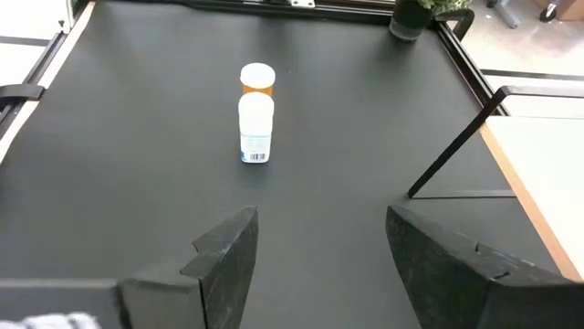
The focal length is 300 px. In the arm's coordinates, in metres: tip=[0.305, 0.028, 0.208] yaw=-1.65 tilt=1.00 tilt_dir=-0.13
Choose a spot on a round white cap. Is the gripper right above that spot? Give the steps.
Round white cap: at (256, 103)
Spot straight below the gripper: (282, 321)
Error right in the image ≈ -0.041 m
Error up in the image ≈ 0.206 m
Image right, in the arm's axes = (cos(yaw), sin(yaw)) = (cos(-1.65), sin(-1.65)) = (-0.079, -0.997)
Image up, in the arm's axes = (-sin(yaw), cos(yaw)) = (0.997, -0.079)
Move = error right × image right + error up × image up = -0.041 × (-0.079, -0.997) + 0.206 × (0.997, -0.079) = (0.209, 0.025) m
Target = tip + move = (0.305, 0.028) + (0.209, 0.025) = (0.514, 0.053) m
Distance to move = √(0.209² + 0.025²) = 0.210 m
Lined up (within 0.02 m)? 0.210 ≥ 0.02, so no
